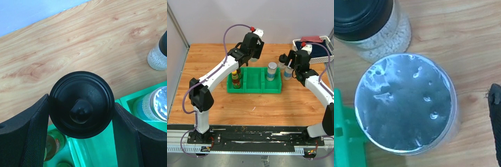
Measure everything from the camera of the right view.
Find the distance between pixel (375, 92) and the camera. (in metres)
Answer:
0.192
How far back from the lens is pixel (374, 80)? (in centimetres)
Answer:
19.4
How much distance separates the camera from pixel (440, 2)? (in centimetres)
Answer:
35.3
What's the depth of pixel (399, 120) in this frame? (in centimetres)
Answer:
18.7
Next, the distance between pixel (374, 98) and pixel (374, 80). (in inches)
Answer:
0.4
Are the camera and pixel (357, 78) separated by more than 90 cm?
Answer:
no
